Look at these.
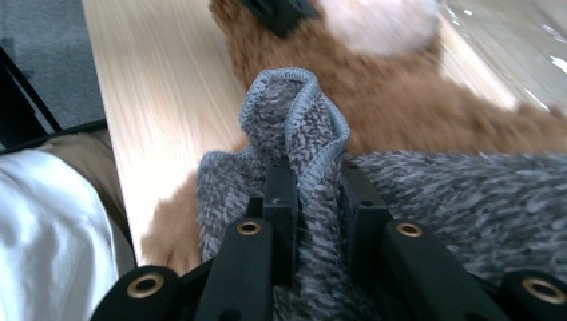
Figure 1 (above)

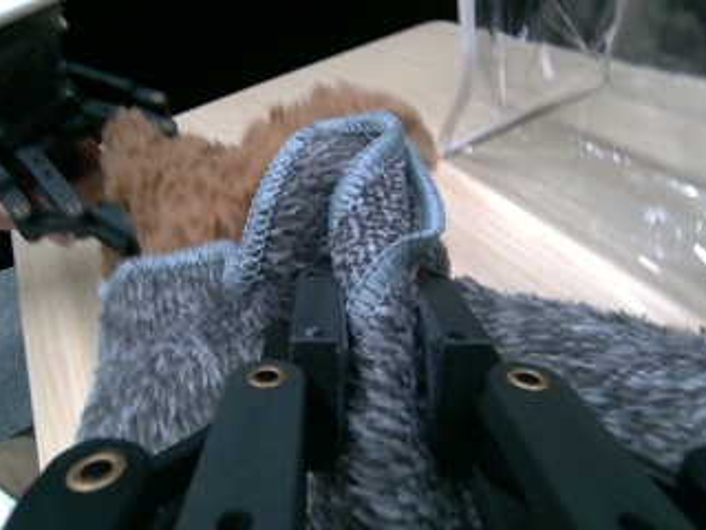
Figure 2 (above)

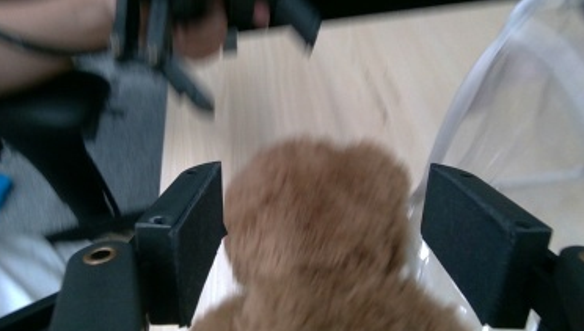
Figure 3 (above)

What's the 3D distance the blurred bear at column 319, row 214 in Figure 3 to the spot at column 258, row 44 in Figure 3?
Around 342 mm.
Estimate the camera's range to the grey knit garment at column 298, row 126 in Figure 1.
Around 102 mm.
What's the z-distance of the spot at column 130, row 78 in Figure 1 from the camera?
Around 248 mm.
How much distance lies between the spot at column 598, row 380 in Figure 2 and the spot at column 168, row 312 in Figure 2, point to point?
Around 87 mm.
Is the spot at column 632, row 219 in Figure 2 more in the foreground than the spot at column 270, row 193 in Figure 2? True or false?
False.
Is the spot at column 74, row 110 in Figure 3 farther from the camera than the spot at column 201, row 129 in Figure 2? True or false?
False.
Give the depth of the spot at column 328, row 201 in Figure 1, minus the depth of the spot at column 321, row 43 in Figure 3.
-399 mm.
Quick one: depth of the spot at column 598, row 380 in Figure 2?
Around 87 mm.
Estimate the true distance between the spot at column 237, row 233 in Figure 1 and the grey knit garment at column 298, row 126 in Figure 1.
Around 48 mm.
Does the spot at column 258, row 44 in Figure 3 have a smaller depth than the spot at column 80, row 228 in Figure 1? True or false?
False.
